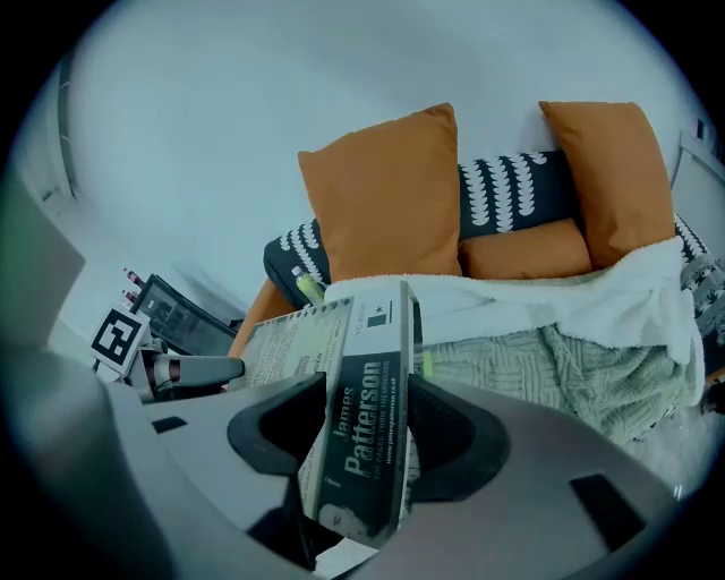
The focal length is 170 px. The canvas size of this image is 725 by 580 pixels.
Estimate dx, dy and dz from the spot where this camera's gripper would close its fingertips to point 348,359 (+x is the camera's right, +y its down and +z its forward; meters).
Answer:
(-0.007, -0.005, 0.009)

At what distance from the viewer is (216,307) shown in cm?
145.2

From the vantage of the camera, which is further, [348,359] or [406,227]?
[406,227]

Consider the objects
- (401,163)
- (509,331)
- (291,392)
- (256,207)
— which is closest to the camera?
(291,392)

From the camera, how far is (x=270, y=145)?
0.374 metres

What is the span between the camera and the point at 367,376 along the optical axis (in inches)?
4.13

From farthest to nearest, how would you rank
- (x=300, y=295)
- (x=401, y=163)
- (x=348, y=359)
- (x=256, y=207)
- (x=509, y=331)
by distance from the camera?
(x=300, y=295)
(x=256, y=207)
(x=509, y=331)
(x=401, y=163)
(x=348, y=359)

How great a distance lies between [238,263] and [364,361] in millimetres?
1048

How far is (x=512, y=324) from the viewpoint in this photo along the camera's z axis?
293mm

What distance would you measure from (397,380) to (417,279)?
233 mm

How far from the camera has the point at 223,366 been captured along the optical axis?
0.147m

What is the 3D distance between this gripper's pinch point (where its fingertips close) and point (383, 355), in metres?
0.021

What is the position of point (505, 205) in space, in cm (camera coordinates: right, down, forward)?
(35.8, -22.4, 34.3)

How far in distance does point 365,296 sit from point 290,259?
60.8 centimetres

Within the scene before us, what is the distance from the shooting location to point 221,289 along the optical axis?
112.5cm

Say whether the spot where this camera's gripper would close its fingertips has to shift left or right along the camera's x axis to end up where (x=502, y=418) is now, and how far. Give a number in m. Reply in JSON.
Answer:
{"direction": "right", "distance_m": 0.060}

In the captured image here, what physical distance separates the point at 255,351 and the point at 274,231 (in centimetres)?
61.5

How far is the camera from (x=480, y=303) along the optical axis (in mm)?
315

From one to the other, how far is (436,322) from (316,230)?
465 mm

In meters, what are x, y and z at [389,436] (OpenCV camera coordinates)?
(0.013, 0.086, 0.083)

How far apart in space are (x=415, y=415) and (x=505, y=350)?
1.115ft

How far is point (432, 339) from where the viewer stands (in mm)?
344

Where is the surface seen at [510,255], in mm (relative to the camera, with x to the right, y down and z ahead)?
(342, -88, 335)

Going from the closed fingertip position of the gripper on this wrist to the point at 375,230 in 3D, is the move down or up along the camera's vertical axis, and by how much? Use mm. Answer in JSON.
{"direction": "up", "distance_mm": 171}

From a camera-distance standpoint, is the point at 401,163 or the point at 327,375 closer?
the point at 327,375

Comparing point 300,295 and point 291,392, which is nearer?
point 291,392

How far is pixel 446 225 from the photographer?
0.999 feet
